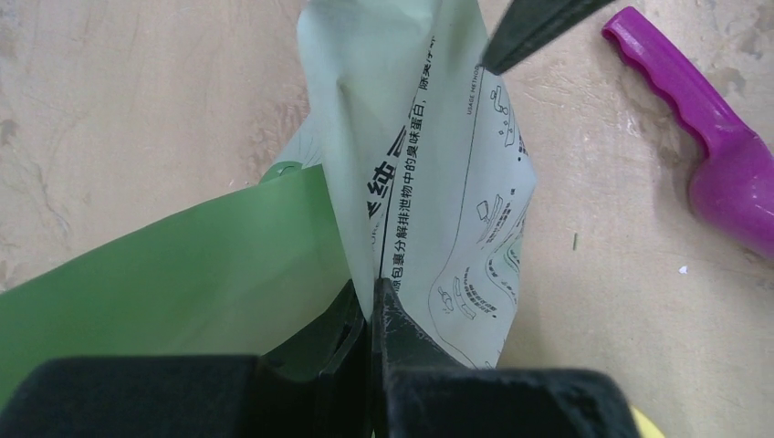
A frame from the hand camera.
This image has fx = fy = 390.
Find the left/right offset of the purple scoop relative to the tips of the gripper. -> Right 21.2 centimetres.
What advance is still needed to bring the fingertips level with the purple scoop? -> About 9.3 centimetres.
